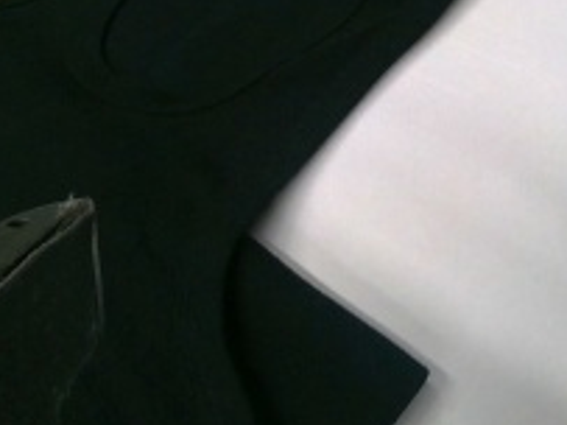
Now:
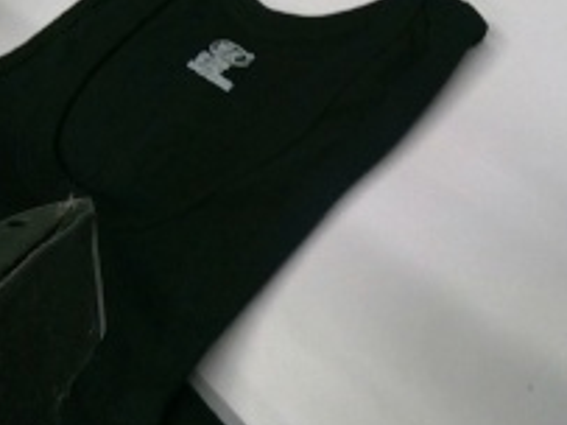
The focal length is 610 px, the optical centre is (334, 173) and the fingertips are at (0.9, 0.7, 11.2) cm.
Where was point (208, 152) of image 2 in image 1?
[252, 44]
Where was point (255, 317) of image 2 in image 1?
[310, 178]
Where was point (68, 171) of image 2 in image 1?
[115, 70]
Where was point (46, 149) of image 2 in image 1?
[93, 52]
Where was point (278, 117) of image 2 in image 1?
[318, 11]
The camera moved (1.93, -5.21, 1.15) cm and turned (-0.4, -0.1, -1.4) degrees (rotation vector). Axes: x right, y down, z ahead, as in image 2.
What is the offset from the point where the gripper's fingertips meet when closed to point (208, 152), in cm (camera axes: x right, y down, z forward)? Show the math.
Same point in image 1: (252, 44)
Lens distortion: small
Corrected for the turn = (252, 44) rotated by (0.4, 0.1, 1.4) degrees = (256, 38)
Shift in y = 38 − 152 = -114 px
Pixels from centre = 38 − 173 = -135 px
Depth = (focal length × move down − pixels from centre × move ahead) ÷ shift = (610 × (-5.21) − (-135) × 1.15) ÷ (-114) = (-3178.1 − (-155.25)) ÷ (-114) = -3022.85 ÷ (-114) = 26.5 cm
Right of the camera = (x − centre x) × depth ÷ focal length = (208 − 334) × 26.5 ÷ 610 = -5.5 cm
Down from the camera = (y − centre y) × depth ÷ focal length = (152 − 173) × 26.5 ÷ 610 = -0.9 cm
Offset = (right, down, depth) − fingertips = (-5.5, -0.9, 26.5) − (0.9, 0.7, 11.2) = (-6.4, -1.6, 15.3) cm
Would the fingertips close on that exact spot? no
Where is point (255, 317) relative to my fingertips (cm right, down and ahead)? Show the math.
Same point in image 1: (310, 178)
Lens distortion: small
Corrected for the turn = (310, 178) rotated by (0.4, 0.1, 1.4) degrees = (311, 173)
Shift in y = 173 − 317 = -144 px
Pixels from centre = 173 − 173 = 0 px
Depth = (focal length × move down − pixels from centre × move ahead) ÷ shift = (610 × (-5.21) − 0 × 1.15) ÷ (-144) = (-3178.1 − 0) ÷ (-144) = -3178.1 ÷ (-144) = 22.1 cm
Right of the camera = (x − centre x) × depth ÷ focal length = (255 − 334) × 22.1 ÷ 610 = -2.9 cm
Down from the camera = (y − centre y) × depth ÷ focal length = (317 − 173) × 22.1 ÷ 610 = 5.2 cm
Offset = (right, down, depth) − fingertips = (-2.9, 5.2, 22.1) − (0.9, 0.7, 11.2) = (-3.8, 4.5, 10.9) cm
Would the fingertips close on that exact spot? no
